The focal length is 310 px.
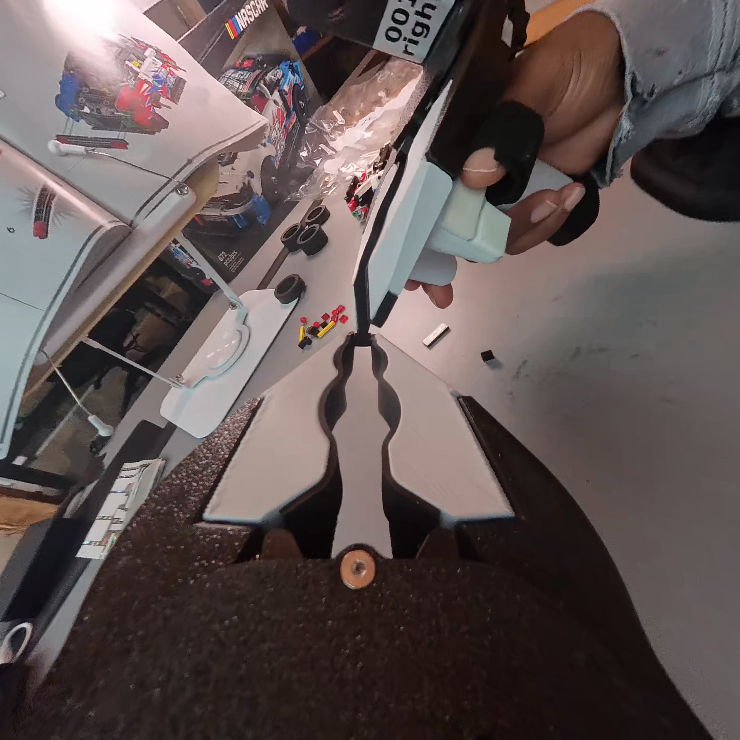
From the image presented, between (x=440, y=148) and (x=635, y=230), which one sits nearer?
(x=440, y=148)

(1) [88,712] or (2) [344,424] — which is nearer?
(1) [88,712]

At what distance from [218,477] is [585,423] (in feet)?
0.612

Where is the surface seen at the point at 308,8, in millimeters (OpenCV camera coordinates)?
(-30, -177, 152)

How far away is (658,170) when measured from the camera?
0.219 metres

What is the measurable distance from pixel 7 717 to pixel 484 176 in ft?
1.747

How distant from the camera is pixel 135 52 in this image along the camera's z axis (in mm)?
324

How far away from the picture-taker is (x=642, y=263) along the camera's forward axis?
0.675 ft

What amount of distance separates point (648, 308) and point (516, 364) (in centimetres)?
8.0

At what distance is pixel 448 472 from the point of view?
73 mm

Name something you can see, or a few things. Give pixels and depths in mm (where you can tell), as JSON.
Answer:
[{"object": "grey table", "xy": [600, 400], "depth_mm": 176}, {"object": "toy car", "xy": [366, 188]}, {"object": "stand", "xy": [207, 266], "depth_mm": 387}]

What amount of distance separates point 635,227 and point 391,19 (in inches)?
8.10

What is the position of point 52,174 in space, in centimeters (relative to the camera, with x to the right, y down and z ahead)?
(-26.9, -16.7, 26.4)

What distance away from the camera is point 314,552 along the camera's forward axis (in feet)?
0.683

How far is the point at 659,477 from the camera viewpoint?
0.481ft

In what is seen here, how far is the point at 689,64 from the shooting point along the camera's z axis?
0.147m

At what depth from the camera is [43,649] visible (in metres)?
0.303

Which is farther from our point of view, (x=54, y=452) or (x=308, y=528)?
(x=54, y=452)
